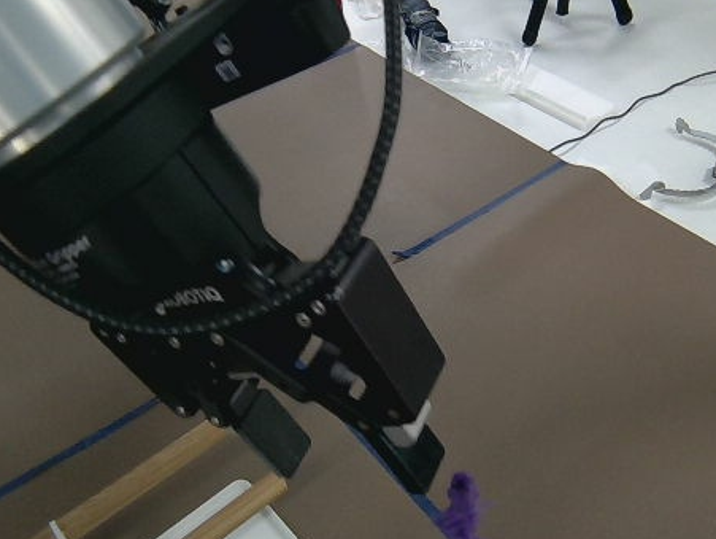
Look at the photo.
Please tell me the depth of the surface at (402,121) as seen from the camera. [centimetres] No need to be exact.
93 cm.
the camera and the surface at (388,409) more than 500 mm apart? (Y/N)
N.
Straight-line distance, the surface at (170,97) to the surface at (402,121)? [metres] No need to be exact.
0.73 m.
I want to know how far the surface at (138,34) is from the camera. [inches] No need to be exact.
9 in.
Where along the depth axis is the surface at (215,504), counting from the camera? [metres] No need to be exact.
0.57 m.
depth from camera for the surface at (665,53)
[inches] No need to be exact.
47 in.
